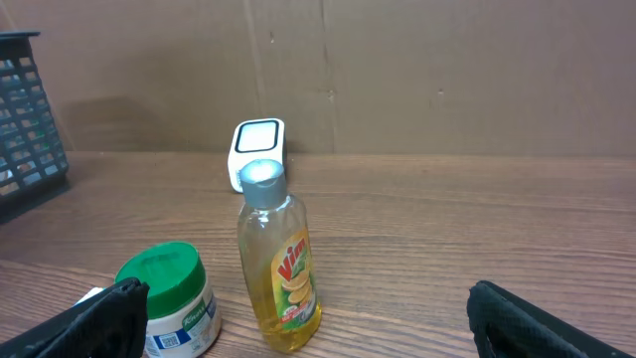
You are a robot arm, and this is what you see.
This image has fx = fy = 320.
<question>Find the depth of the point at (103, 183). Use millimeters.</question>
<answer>635</answer>
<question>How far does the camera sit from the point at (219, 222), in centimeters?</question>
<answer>46.7</answer>
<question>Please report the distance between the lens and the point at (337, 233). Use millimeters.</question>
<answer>415</answer>
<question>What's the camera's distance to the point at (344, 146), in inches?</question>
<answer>25.1</answer>
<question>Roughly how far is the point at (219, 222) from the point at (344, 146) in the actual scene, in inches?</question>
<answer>11.4</answer>
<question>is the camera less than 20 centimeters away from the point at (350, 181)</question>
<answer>No</answer>
